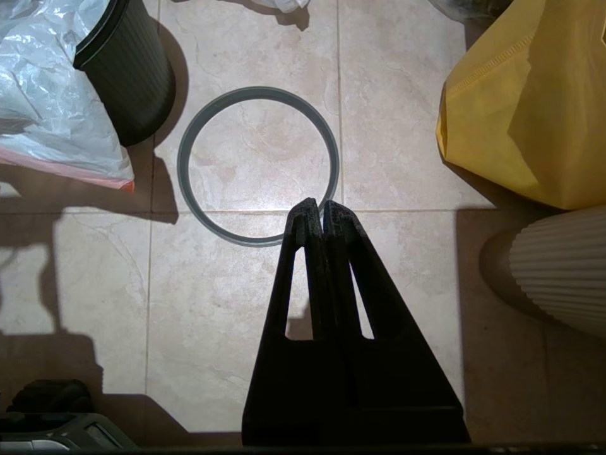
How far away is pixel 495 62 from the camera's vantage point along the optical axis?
51.8cm

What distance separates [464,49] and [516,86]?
0.741ft

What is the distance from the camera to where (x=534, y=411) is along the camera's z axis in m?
0.613

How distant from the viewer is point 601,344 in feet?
2.064

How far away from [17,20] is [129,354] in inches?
17.83

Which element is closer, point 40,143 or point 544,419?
point 40,143

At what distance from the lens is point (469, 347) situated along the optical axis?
0.622 m

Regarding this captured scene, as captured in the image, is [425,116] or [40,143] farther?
[425,116]

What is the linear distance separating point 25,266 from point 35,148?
310 millimetres

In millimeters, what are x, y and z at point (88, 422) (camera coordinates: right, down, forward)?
(-223, 201, 410)

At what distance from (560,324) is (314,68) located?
1.809 ft

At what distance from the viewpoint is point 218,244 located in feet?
2.069

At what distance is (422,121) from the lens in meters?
0.664

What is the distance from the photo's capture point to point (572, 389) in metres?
0.619

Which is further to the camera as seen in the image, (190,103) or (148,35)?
(190,103)

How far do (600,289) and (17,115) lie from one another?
22.87 inches

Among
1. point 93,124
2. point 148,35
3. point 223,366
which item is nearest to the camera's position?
point 93,124

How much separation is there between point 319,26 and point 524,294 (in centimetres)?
51.8

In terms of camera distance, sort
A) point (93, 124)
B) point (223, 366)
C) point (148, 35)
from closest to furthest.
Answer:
point (93, 124)
point (148, 35)
point (223, 366)

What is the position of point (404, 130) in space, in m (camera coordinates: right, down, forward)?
(0.161, -0.156, 0.661)

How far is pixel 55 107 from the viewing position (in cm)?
38.0

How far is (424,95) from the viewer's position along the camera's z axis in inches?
26.37

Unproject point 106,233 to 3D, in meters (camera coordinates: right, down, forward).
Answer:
(-0.309, 0.009, 0.628)
